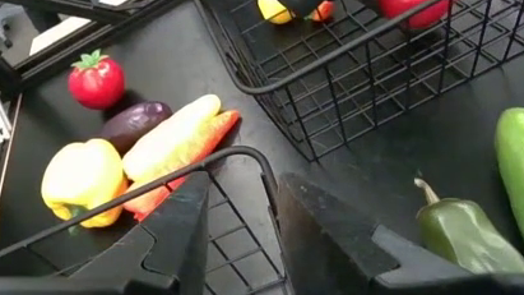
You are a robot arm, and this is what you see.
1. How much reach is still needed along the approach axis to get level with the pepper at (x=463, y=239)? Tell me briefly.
Around 4.0 inches forward.
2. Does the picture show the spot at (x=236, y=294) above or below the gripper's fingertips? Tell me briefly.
In the picture, the spot at (x=236, y=294) is below the gripper's fingertips.
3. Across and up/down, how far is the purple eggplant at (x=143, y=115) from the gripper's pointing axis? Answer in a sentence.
The in-plane displacement from the gripper axis to the purple eggplant at (x=143, y=115) amounts to 3.4 inches left and 3.6 inches down.
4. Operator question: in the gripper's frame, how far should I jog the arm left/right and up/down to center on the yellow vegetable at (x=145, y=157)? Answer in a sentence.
Aligning the claw with the yellow vegetable at (x=145, y=157) in the gripper's own frame takes 3.0 inches left and 4.5 inches down.
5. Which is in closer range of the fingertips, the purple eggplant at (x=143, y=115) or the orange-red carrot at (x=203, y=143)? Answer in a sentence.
It's the orange-red carrot.
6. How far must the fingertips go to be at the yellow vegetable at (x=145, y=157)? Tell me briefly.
11.8 inches.
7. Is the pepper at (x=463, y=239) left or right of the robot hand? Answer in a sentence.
For the pepper at (x=463, y=239), it's right.
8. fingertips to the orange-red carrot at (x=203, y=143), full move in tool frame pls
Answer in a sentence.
Go 0.8 inches left, 4.1 inches down and 10.7 inches forward.
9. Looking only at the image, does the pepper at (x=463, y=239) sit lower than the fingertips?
Yes.
